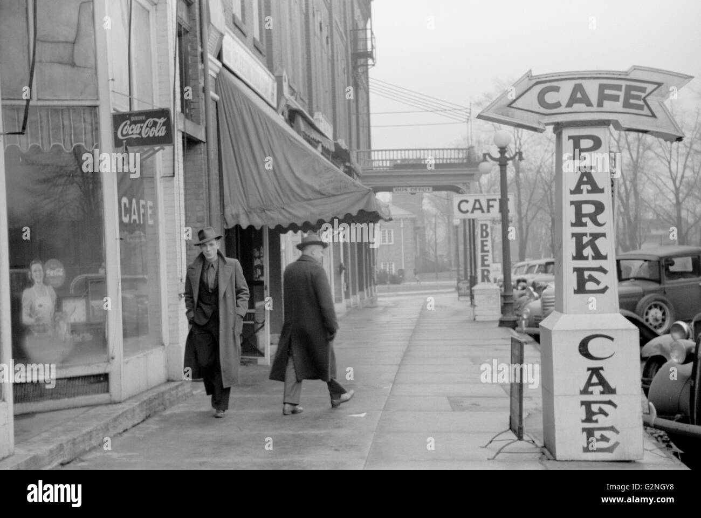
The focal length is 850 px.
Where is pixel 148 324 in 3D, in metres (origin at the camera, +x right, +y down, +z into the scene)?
(-2.31, 0.75, 9.71)

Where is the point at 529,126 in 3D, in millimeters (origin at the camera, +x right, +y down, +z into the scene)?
(1446, -1068, 6832)

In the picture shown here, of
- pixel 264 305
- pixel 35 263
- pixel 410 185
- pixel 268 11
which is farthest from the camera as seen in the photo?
pixel 410 185

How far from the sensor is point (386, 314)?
26625 millimetres

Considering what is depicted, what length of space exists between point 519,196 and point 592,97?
48.6 m

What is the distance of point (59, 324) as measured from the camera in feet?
27.4

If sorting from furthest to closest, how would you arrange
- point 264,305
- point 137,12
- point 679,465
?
point 264,305, point 137,12, point 679,465

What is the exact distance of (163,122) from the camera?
842 centimetres

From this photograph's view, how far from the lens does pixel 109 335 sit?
8500 millimetres

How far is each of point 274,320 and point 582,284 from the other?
9687 millimetres

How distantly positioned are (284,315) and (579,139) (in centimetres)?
365

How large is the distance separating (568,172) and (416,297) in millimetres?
36885

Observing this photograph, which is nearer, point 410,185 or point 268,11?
point 268,11

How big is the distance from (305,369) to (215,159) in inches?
176

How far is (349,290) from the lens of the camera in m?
30.1

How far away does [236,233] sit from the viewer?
14.1 m

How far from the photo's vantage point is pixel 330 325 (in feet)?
28.9

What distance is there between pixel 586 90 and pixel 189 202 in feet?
20.7

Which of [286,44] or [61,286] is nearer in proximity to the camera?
[61,286]

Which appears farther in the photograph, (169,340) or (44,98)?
(169,340)

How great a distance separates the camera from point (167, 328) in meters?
10.0

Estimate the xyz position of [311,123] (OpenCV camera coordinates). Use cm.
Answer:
(-86, -302, 1889)

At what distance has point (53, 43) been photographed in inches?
329
